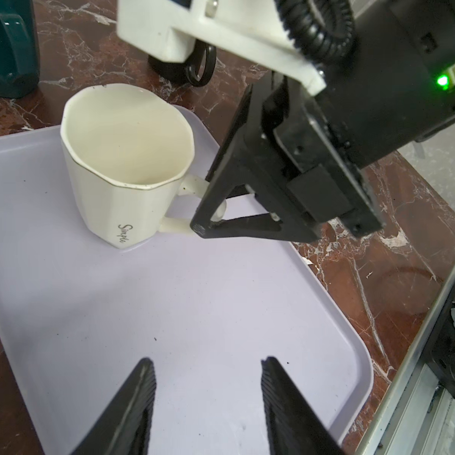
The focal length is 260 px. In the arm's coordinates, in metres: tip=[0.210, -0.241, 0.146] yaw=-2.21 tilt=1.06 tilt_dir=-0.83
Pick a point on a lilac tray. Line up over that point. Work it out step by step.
Lilac tray: pixel (161, 315)
Spot straight below the gripper: (152, 387)
Error right in the picture ≈ 0.002 m
Error up in the picture ≈ 0.053 m
Picture right, in the arm's axes = (cos(yaw), sin(yaw)) = (cos(-2.21), sin(-2.21)) = (-0.597, -0.803)
Picture up, in the arm's axes = (-sin(yaw), cos(yaw)) = (0.803, -0.597)
Move = error right * picture right + error up * picture up = 0.002 * (-0.597, -0.803) + 0.053 * (0.803, -0.597) = (0.041, -0.033) m
New position = tip + move = (0.210, -0.241) + (0.041, -0.033) = (0.251, -0.274) m
Length of the move = sqrt(0.041^2 + (-0.033)^2) = 0.053 m
Lined up to begin with (within 0.02 m)? 0.053 >= 0.02, so no
